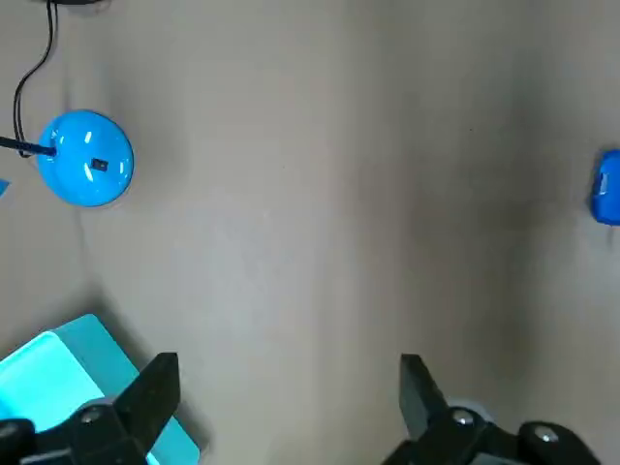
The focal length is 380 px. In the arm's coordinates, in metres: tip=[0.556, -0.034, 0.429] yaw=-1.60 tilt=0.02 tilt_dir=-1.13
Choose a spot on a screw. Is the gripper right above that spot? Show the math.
Screw: pixel (543, 431)
Going straight down, the gripper lands at: (304, 238)
Gap right in the image ≈ 0.064 m
Gap up in the image ≈ 0.011 m (as if seen from straight overhead; perspective puts the point's pixel below the landing spot)
Image right, in the arm's axes = (cos(yaw), sin(yaw)) = (cos(-1.60), sin(-1.60)) = (-0.029, -1.000)
Image up, in the arm's axes = (-sin(yaw), cos(yaw)) = (1.000, -0.029)
Move = gap right * image right + gap up * image up = 0.064 * (-0.029, -1.000) + 0.011 * (1.000, -0.029) = (0.009, -0.064) m
Goal = tip + move = (0.556, -0.034) + (0.009, -0.064) = (0.565, -0.098) m
Distance to move = sqrt(0.009^2 + (-0.064)^2) = 0.065 m
Lined up (within 0.02 m)? 0.065 >= 0.02, so no
